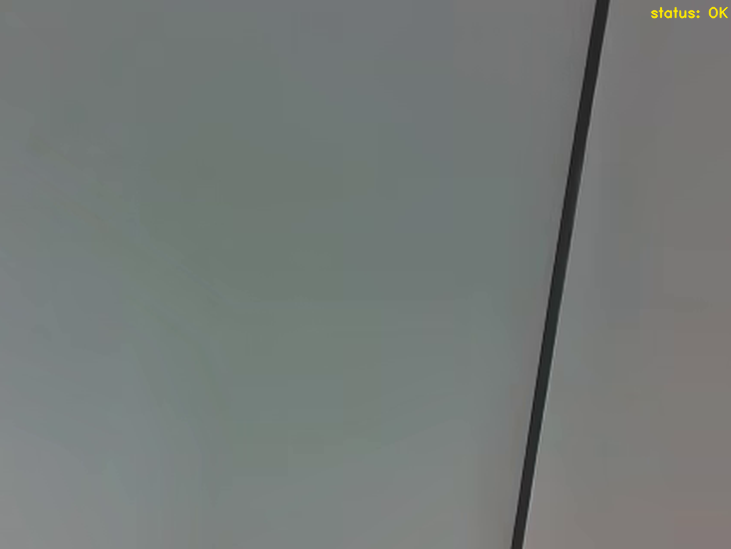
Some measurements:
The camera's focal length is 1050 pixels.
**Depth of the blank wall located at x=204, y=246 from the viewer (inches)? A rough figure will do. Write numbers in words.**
Fifteen inches.

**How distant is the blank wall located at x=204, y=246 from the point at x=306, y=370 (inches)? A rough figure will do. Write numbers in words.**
Two inches.

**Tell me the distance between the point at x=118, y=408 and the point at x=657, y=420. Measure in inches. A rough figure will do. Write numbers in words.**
Eight inches.

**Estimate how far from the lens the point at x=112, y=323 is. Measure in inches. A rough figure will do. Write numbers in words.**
Fifteen inches.

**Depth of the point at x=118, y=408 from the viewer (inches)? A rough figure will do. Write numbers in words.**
Fifteen inches.

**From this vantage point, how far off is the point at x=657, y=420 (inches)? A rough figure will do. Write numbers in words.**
Fourteen inches.

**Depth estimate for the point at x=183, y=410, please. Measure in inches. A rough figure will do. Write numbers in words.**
Fifteen inches.

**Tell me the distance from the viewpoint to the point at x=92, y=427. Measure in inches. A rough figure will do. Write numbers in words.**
Fifteen inches.

